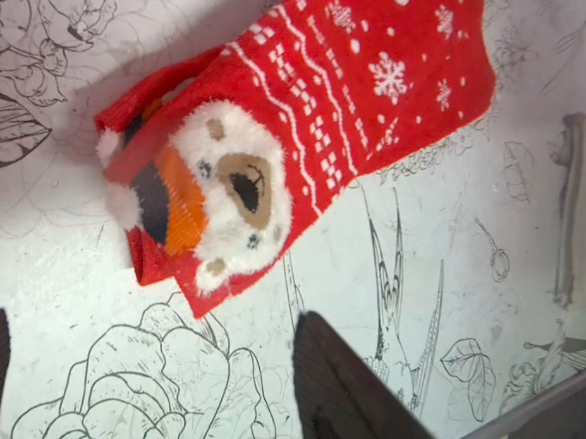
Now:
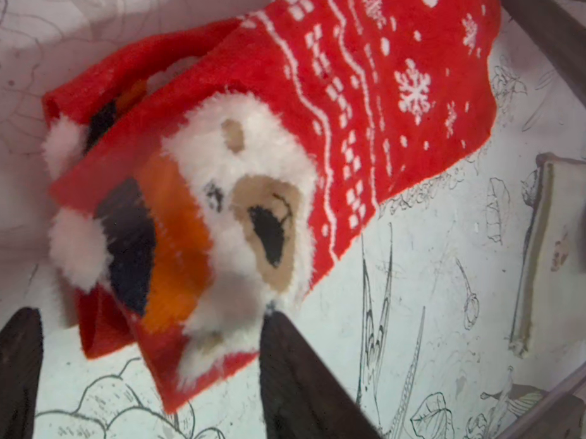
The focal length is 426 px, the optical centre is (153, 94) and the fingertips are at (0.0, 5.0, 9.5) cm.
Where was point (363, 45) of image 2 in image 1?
[325, 51]
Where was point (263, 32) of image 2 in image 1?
[236, 56]
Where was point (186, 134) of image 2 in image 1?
[183, 131]
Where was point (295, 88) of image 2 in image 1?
[264, 91]
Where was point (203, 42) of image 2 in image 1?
[198, 67]
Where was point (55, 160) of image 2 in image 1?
[105, 156]
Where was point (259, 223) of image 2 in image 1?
[237, 184]
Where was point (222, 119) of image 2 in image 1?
[207, 119]
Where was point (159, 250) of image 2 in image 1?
[172, 205]
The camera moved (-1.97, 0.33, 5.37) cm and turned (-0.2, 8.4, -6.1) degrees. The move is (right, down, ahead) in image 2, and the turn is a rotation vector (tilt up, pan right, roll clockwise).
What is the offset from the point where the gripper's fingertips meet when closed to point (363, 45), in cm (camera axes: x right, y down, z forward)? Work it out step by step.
Same point in image 1: (325, 51)
Lens distortion: small
Corrected for the turn = (325, 51) rotated by (0.2, -8.4, 6.1) degrees = (260, 66)
Shift in x = 260 − 363 = -103 px
Pixels from centre = 260 − 153 = 107 px
Depth = (focal length × move right − pixels from centre × move ahead) / shift = (426 × (-1.97) − 107 × 5.37) / (-103) = (-839.22 − 574.59) / (-103) = -1413.81 / (-103) = 13.7 cm
Right of the camera = (x − centre x) × depth / focal length = (363 − 153) × 13.7 / 426 = 6.8 cm
Down from the camera = (y − centre y) × depth / focal length = (45 − 94) × 13.7 / 426 = -1.6 cm
From the fingertips = (right, down, depth) − fingertips = (6.8, -1.6, 13.7) − (0.0, 5.0, 9.5) = (6.8, -6.6, 4.2) cm
Between the fingers? no
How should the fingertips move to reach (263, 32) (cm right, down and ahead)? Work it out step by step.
Same point in image 1: (236, 56)
Lens distortion: small
Corrected for the turn = (236, 56) rotated by (0.2, -8.4, 6.1) degrees = (176, 61)
Shift in x = 176 − 263 = -87 px
Pixels from centre = 176 − 153 = 23 px
Depth = (focal length × move right − pixels from centre × move ahead) / shift = (426 × (-1.97) − 23 × 5.37) / (-87) = (-839.22 − 123.51) / (-87) = -962.73 / (-87) = 11.1 cm
Right of the camera = (x − centre x) × depth / focal length = (263 − 153) × 11.1 / 426 = 2.9 cm
Down from the camera = (y − centre y) × depth / focal length = (32 − 94) × 11.1 / 426 = -1.6 cm
From the fingertips = (right, down, depth) − fingertips = (2.9, -1.6, 11.1) − (0.0, 5.0, 9.5) = (2.9, -6.6, 1.6) cm
Between the fingers? no
